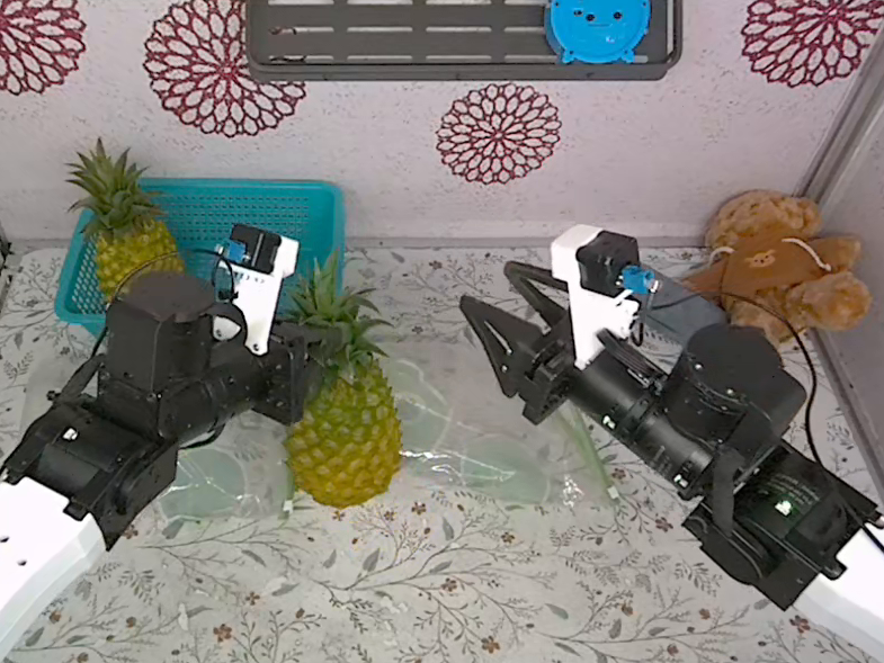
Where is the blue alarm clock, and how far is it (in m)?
(600, 5), 0.902 m
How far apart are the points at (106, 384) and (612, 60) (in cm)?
66.2
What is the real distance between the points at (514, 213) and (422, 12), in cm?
40.0
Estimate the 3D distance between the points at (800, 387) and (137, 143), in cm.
90.3
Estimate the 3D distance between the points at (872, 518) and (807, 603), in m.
0.06
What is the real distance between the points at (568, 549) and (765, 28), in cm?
67.7
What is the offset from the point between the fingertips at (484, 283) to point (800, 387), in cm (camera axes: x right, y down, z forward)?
15.5, 6.8, -16.1
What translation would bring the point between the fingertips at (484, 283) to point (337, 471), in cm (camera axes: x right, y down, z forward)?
-11.5, 16.5, 12.4
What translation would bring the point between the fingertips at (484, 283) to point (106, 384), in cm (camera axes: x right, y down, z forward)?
-26.1, 7.1, -9.1
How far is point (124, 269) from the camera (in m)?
1.05
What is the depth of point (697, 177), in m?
1.20
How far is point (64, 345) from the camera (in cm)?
112.3
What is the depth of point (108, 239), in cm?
103.1
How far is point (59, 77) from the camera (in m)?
1.07
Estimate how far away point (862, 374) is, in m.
1.13
